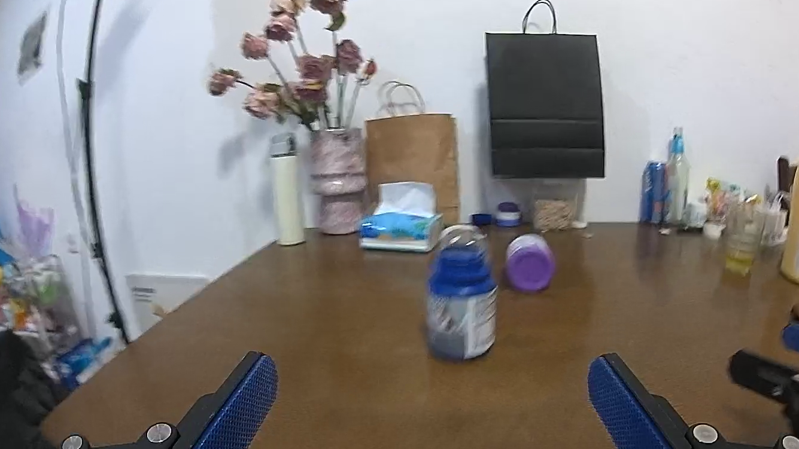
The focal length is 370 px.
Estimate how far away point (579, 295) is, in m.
0.460
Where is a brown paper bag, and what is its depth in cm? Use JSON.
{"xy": [412, 159], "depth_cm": 81.9}
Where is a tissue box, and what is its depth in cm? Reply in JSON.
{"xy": [399, 230], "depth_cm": 66.3}
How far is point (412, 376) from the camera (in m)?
0.310
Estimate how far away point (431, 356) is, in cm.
34.0
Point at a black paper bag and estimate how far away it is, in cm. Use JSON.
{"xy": [545, 106], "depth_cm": 71.4}
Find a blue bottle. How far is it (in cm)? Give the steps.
Position in the image: (461, 307)
Edge pixels: (427, 292), (497, 294)
Size in the image = √((497 − 427)² + (294 − 292)²) = 70 px
Actual size ≈ 6.2 cm
Depth = focal length × actual size ÷ size in the image = 370 × 6.2 ÷ 70 = 32.8 cm
